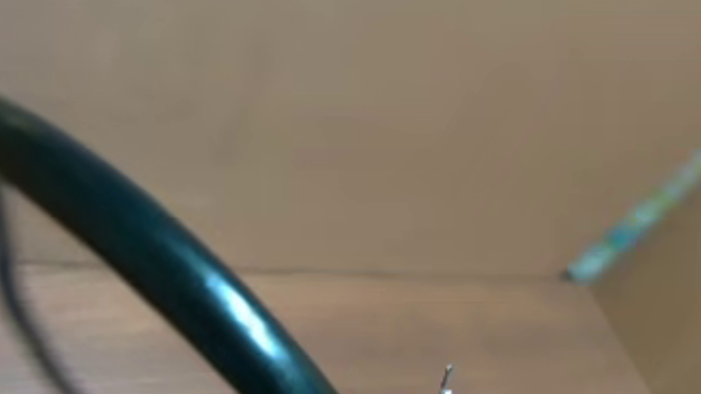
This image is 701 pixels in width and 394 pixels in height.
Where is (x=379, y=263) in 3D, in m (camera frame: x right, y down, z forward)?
(0.042, 0.090, 0.950)

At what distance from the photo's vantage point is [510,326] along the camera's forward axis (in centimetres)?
103.3

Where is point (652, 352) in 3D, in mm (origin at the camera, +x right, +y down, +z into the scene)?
(499, 256, 1103)

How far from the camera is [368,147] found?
0.752 metres

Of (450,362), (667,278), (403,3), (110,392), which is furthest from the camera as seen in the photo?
(667,278)

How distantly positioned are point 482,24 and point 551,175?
1.045 feet

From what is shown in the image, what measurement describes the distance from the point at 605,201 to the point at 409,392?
1.393ft

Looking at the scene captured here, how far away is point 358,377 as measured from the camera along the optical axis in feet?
2.723

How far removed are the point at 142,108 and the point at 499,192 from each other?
47.2 cm

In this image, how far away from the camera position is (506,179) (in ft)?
2.905

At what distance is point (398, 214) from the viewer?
34.30 inches

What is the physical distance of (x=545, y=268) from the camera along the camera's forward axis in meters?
1.138

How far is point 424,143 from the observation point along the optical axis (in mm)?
777

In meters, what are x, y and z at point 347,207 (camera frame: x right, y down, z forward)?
(-0.001, 0.013, 0.824)

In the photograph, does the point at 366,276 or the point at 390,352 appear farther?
the point at 366,276

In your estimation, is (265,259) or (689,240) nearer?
(265,259)

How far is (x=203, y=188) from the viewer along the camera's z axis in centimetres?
72.5

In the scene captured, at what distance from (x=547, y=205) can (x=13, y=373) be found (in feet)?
2.214

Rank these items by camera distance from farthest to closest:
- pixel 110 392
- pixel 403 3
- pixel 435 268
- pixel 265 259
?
pixel 435 268, pixel 265 259, pixel 110 392, pixel 403 3

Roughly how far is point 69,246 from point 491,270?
0.605 meters

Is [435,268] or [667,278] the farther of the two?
[667,278]

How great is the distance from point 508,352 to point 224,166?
1.695 ft

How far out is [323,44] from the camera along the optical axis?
623 mm
